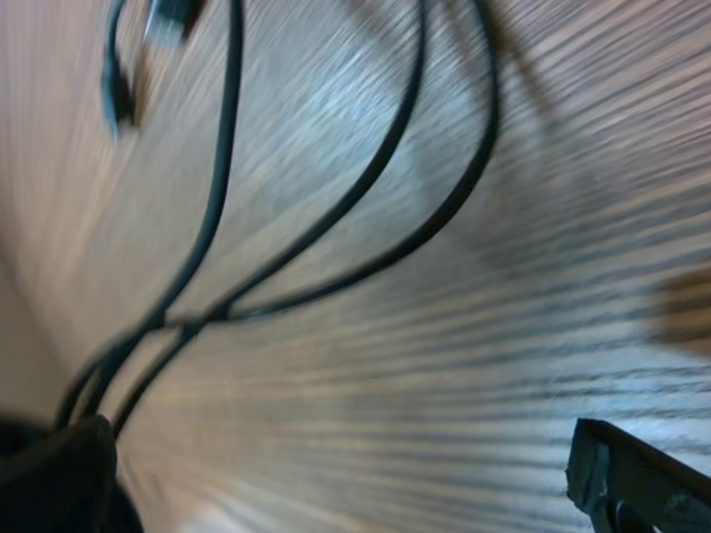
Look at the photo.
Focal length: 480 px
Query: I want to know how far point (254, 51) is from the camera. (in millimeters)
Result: 158
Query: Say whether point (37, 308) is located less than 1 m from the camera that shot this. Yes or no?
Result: Yes.
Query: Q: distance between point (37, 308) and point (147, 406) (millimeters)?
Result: 387
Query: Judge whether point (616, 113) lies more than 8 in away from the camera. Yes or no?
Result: No.
